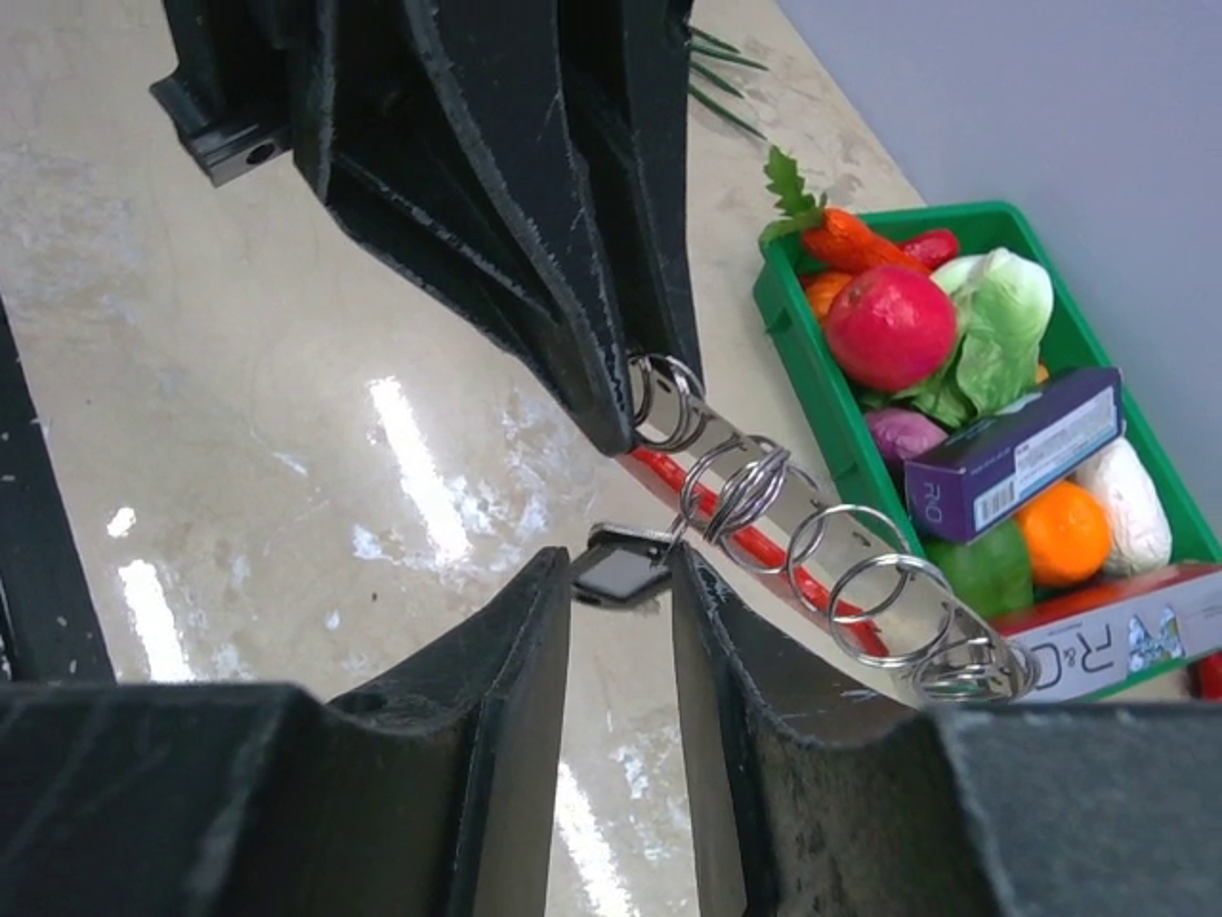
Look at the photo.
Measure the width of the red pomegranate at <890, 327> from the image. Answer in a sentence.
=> The span of the red pomegranate at <890, 327> from edge to edge is 7.6 centimetres.
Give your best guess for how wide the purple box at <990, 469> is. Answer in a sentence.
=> Side to side, the width of the purple box at <990, 469> is about 5.3 centimetres.
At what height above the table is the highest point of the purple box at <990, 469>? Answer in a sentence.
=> The top of the purple box at <990, 469> is 11.4 centimetres above the table.
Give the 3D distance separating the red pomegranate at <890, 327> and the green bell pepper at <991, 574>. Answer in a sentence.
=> The red pomegranate at <890, 327> and the green bell pepper at <991, 574> sit about 16.5 centimetres from each other.
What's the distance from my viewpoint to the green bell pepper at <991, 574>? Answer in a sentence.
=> The picture puts the green bell pepper at <991, 574> at a depth of 46.2 centimetres.
